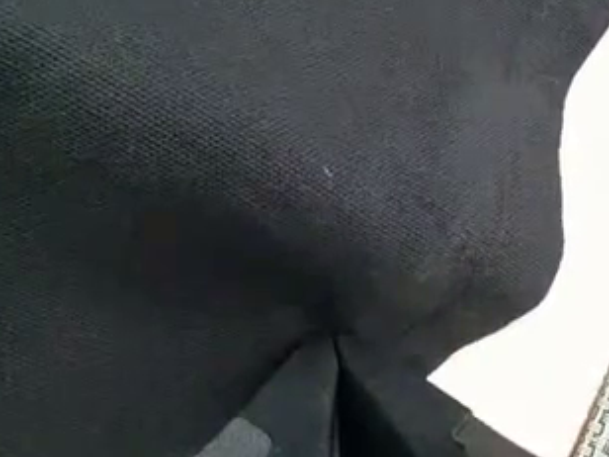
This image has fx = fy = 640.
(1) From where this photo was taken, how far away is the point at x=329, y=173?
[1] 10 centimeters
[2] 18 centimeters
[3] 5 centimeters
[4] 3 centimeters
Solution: [1] 10 centimeters
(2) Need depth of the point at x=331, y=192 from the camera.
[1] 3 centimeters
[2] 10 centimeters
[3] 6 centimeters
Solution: [2] 10 centimeters
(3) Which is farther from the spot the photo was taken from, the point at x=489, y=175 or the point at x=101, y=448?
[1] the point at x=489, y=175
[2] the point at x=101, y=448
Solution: [1] the point at x=489, y=175
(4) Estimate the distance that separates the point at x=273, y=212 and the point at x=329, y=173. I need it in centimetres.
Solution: 1 centimeter
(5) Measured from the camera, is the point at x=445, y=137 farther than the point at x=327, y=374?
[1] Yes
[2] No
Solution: [1] Yes
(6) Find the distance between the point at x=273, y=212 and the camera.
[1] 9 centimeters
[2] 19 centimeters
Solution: [1] 9 centimeters
